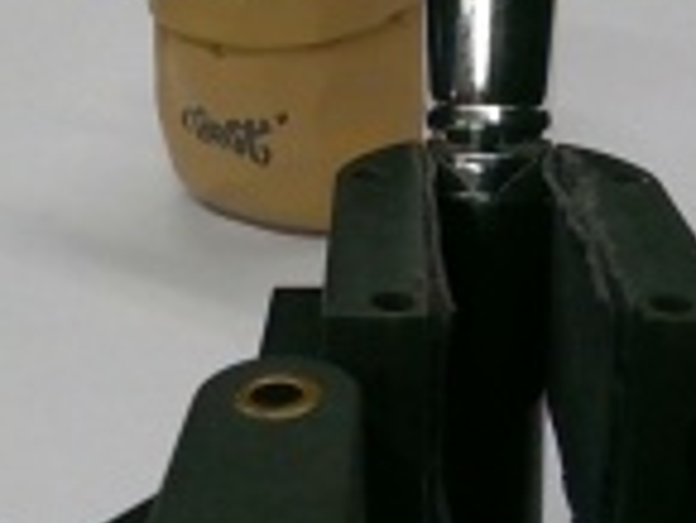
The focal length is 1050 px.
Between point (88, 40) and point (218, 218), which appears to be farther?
point (88, 40)

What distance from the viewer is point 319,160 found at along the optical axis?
27.2cm

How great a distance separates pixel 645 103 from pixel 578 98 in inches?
0.86

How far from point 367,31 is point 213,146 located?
0.183ft

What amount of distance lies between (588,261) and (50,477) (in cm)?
17.9

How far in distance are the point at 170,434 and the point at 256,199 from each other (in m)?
0.077

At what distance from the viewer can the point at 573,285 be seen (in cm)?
7.9

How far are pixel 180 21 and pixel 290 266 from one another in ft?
0.230

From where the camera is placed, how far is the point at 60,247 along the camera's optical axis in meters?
0.310

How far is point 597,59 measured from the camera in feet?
1.175

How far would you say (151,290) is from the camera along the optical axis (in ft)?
0.929

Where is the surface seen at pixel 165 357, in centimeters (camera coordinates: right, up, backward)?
(-4.4, -2.3, -25.7)

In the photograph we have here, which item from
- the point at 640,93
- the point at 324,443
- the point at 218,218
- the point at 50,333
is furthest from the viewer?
the point at 640,93

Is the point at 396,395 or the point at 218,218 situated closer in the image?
the point at 396,395

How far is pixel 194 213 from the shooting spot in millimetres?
313

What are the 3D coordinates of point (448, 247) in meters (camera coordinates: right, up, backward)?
(0.008, 0.001, -0.086)

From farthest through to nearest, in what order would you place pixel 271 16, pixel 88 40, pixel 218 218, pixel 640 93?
pixel 88 40 → pixel 640 93 → pixel 218 218 → pixel 271 16

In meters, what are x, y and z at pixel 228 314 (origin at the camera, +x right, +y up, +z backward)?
(-0.030, -0.013, -0.268)

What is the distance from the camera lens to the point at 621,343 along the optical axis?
0.229ft

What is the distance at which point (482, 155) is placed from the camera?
0.085m

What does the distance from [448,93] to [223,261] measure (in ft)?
0.680

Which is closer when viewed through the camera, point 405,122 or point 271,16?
point 271,16

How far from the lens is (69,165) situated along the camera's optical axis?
0.352 m
